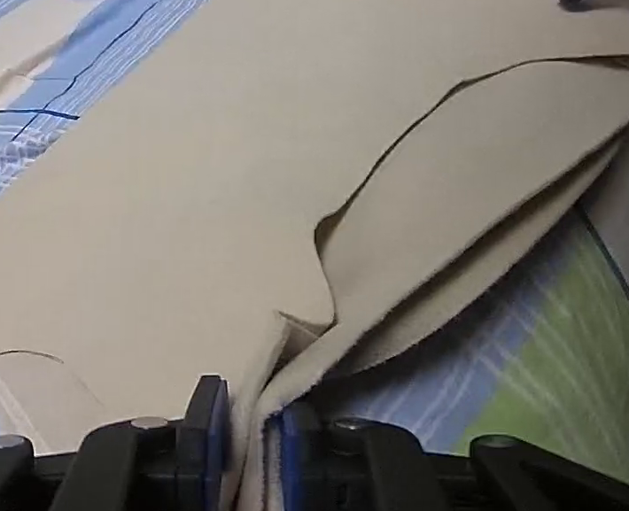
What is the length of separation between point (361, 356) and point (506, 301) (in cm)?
5.7

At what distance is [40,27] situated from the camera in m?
0.532

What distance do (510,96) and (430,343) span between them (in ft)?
0.344

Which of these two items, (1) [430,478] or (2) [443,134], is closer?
(1) [430,478]

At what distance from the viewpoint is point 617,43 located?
0.824ft

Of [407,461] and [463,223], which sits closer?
[407,461]

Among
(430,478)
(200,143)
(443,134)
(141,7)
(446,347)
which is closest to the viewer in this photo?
(430,478)

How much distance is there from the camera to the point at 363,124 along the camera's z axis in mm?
255

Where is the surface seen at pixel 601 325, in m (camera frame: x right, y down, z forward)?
(0.110, 0.027, 0.238)

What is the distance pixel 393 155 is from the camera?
23.9 centimetres

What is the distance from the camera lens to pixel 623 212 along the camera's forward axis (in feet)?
0.824

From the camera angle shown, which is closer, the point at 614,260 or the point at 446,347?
the point at 446,347

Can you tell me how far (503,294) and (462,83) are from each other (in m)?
0.089

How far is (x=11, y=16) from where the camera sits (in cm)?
54.8

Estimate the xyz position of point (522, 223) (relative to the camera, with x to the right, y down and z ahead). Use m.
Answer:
(0.070, -0.010, 0.218)

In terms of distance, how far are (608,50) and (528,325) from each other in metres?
0.124

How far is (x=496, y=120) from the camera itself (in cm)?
23.9

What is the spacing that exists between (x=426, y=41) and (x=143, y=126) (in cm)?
13.8

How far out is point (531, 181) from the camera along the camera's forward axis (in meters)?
0.221

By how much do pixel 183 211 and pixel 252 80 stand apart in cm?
8.5

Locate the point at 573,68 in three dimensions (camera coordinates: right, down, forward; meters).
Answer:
(0.106, -0.075, 0.250)

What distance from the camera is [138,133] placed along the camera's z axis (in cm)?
30.6

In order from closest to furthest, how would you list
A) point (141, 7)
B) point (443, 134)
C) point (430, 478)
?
point (430, 478) → point (443, 134) → point (141, 7)
